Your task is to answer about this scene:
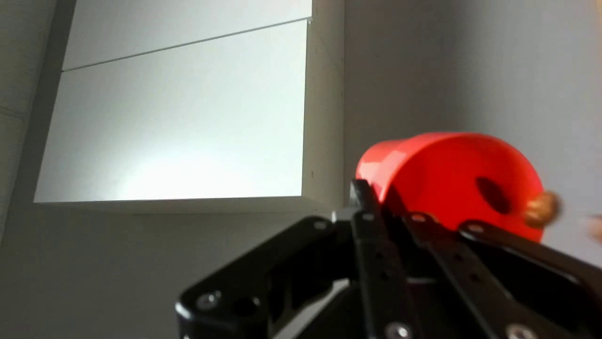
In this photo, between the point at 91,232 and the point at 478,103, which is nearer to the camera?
the point at 478,103

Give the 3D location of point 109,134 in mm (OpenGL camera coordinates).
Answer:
(-610, 115, -1085)

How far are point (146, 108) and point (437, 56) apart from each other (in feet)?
3.066

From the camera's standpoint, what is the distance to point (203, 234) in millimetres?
1227

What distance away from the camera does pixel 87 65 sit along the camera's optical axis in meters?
1.201

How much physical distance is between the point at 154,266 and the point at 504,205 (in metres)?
1.306

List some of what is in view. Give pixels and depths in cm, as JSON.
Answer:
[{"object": "cup", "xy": [463, 174], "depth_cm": 18.9}]

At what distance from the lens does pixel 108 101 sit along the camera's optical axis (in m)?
1.120

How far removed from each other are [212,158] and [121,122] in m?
0.376

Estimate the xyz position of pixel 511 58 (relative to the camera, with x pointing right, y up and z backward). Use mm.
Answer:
(620, 335, -1031)

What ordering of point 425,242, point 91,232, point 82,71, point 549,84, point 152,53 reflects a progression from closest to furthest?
point 425,242 → point 549,84 → point 152,53 → point 82,71 → point 91,232

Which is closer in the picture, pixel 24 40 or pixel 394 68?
pixel 394 68

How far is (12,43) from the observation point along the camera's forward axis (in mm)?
1499

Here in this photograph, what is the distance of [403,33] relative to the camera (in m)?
1.182

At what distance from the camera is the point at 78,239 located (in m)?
1.408

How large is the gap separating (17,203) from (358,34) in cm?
164.4

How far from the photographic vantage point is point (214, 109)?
0.960m

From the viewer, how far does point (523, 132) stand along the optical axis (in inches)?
38.39
